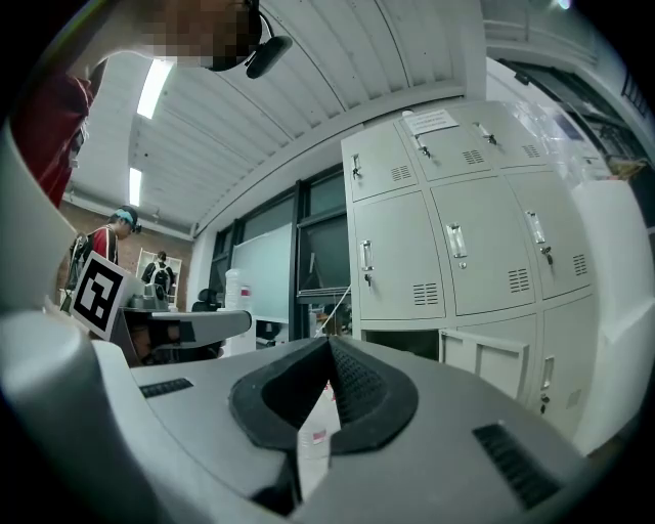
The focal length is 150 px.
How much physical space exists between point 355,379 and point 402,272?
1.457 ft

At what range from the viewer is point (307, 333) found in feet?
5.159

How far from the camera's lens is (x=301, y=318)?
1564 millimetres

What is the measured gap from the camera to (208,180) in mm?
2090

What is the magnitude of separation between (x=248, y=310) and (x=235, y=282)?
30.0 centimetres

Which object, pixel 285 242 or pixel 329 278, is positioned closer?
pixel 329 278

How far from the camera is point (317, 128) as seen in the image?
1.523m

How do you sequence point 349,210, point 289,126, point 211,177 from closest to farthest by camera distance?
point 349,210
point 289,126
point 211,177

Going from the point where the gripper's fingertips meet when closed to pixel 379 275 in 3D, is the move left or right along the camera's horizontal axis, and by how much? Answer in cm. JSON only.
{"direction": "right", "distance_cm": 17.2}

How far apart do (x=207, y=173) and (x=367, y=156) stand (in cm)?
269.3

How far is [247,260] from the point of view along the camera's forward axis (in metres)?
2.363

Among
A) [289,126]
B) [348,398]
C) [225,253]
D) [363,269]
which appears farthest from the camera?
[225,253]

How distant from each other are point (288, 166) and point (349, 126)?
34.76 inches

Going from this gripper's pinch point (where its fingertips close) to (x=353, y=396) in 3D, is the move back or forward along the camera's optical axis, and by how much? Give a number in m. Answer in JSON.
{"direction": "back", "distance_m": 0.039}

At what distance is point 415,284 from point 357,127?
172.5cm

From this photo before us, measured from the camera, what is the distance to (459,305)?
1.153 ft

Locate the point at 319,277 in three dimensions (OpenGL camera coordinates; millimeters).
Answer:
(-97, -193, -1604)

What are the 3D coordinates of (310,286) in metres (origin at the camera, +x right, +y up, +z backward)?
(-0.196, -0.284, -1.622)

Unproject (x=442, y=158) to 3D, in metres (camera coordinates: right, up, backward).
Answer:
(0.429, 0.384, -0.445)

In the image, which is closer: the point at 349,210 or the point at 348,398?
the point at 348,398

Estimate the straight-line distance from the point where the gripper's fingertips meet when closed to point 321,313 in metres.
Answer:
1.580

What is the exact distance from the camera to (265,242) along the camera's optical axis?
2.178 metres

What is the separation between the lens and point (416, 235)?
458 mm

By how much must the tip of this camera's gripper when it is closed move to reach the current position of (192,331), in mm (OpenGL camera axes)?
(-124, -16, -6)

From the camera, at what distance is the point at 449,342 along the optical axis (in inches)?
12.97

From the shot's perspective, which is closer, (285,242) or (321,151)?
(321,151)

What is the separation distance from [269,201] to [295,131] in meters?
1.159
